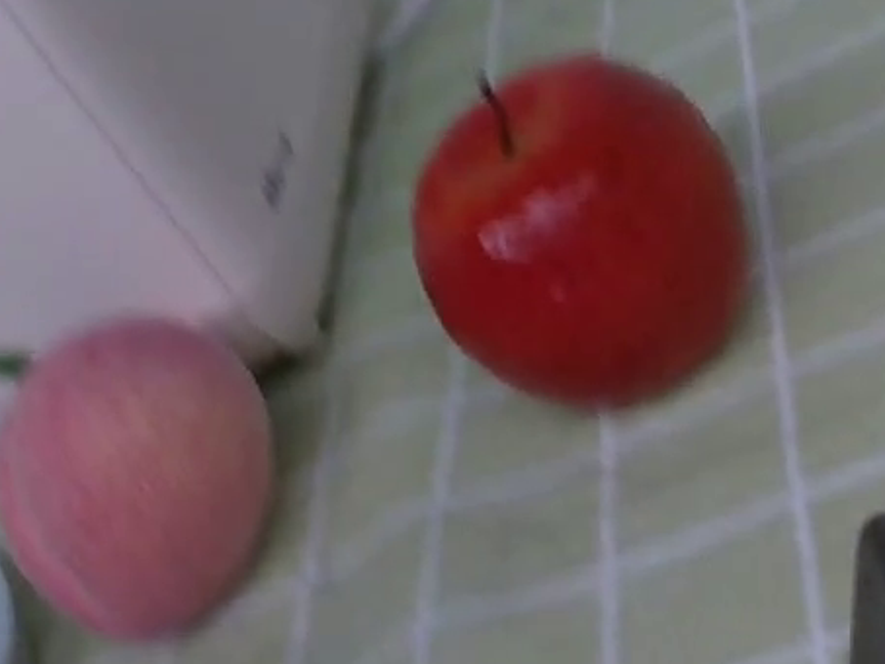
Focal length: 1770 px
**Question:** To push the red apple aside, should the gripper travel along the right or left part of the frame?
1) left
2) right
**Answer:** 2

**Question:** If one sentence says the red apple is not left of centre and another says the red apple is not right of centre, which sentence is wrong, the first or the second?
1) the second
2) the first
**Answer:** 1

